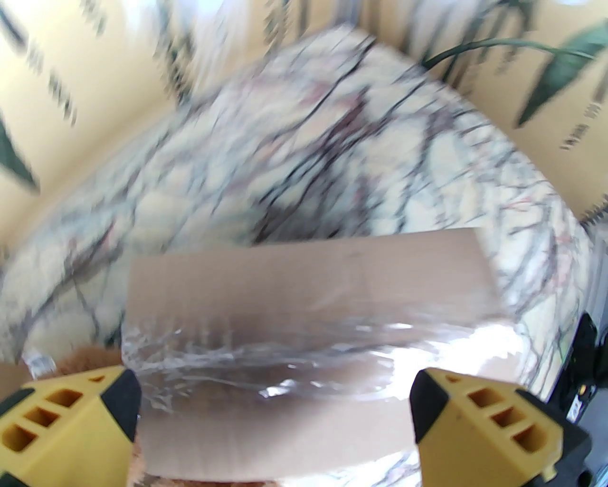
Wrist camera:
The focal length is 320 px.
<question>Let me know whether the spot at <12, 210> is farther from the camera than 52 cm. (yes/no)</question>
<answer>no</answer>
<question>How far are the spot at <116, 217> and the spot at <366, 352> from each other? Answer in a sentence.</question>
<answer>The distance separating the spot at <116, 217> and the spot at <366, 352> is roughly 34.4 cm.</answer>
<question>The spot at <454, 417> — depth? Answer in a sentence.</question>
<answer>From where the picture was taken, the spot at <454, 417> is about 6.3 cm away.</answer>
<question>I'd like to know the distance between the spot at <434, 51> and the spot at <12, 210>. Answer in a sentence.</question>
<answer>Measured point to point, the spot at <434, 51> and the spot at <12, 210> are 78.4 cm apart.</answer>
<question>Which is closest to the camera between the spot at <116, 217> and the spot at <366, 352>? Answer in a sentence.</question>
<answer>From the camera's viewpoint, the closer of the spot at <116, 217> and the spot at <366, 352> is the spot at <366, 352>.</answer>
